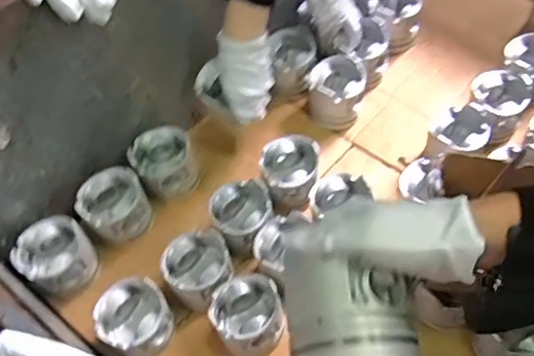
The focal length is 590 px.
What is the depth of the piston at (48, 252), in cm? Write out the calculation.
Edges: (27, 227), (82, 289)
Real span ≈ 12.1 cm
Span in pixels = sqrt((82 - 27)^2 + (289 - 227)^2) = 83 px
Distance from the camera = focal length * real span / span in pixels = 590 * 12.1 / 83 = 86.0 cm
